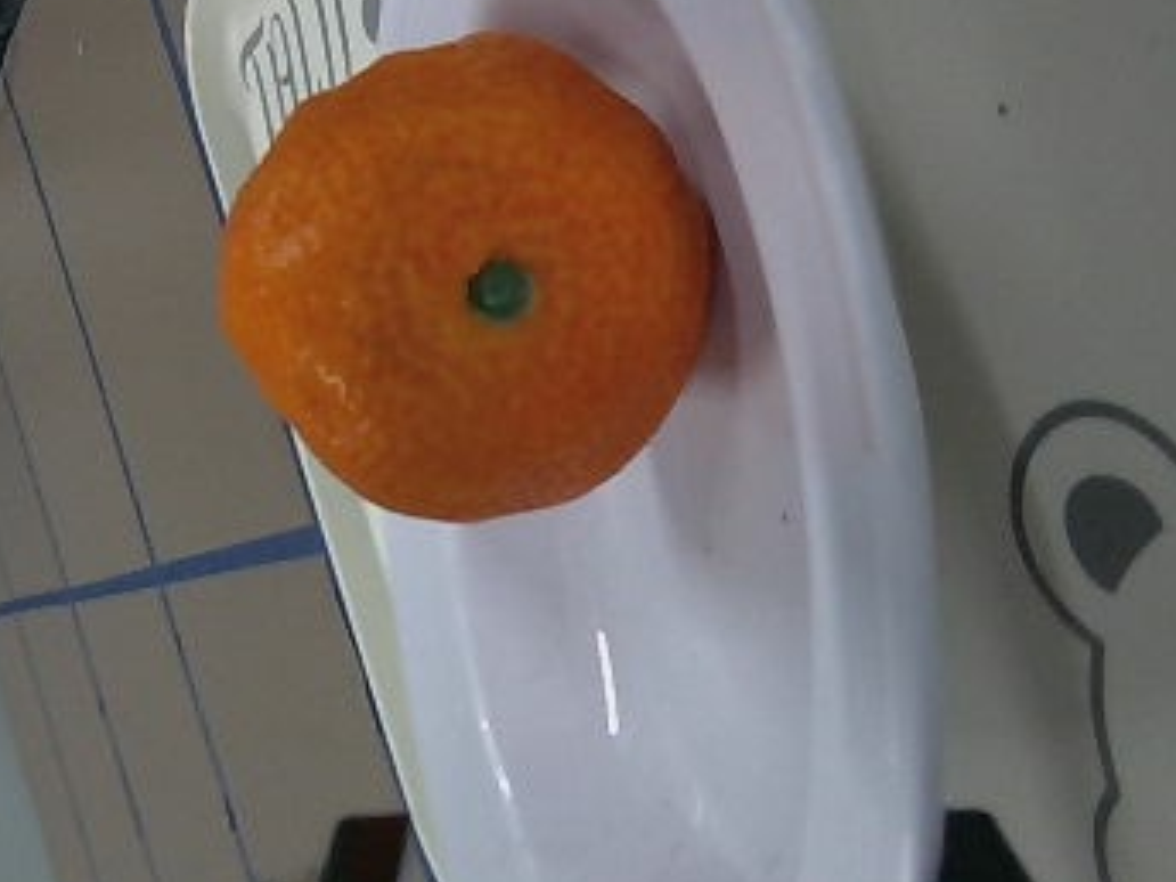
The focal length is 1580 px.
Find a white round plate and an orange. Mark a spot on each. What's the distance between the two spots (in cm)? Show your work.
White round plate: at (675, 671), depth: about 27.9 cm
Orange: at (470, 244), depth: about 21.0 cm
Offset across the image: about 7.9 cm
Depth offset = 27.9 - 21.0 = 6.9 cm
Straight-line distance = sqrt(offset across the image^2 + depth offset^2) = sqrt(7.9^2 + 6.9^2) = 10.5 cm
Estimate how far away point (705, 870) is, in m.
0.269
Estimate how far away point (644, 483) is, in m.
0.280
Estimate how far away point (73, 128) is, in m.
0.622
